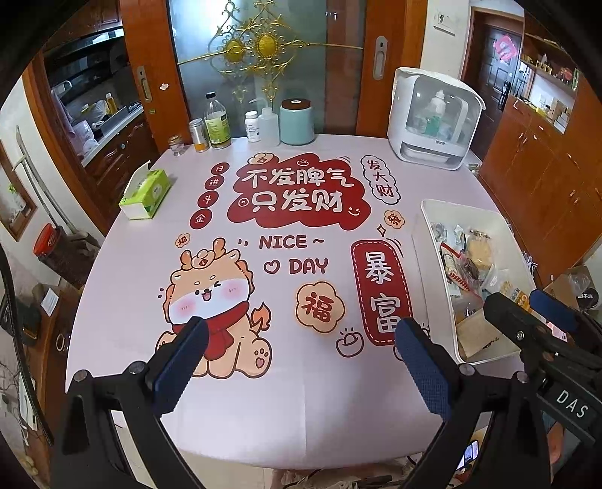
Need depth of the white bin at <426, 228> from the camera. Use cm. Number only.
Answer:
36.8
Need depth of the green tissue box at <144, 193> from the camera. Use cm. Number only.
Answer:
46.2
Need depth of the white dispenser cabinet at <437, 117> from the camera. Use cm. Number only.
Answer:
49.4
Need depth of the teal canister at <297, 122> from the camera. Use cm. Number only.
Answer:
59.8
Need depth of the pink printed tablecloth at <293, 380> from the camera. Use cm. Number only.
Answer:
30.2
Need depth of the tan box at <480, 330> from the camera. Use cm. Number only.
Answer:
26.2
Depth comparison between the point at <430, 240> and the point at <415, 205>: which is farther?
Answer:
point at <415, 205>
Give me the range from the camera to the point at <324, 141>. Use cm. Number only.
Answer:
68.1
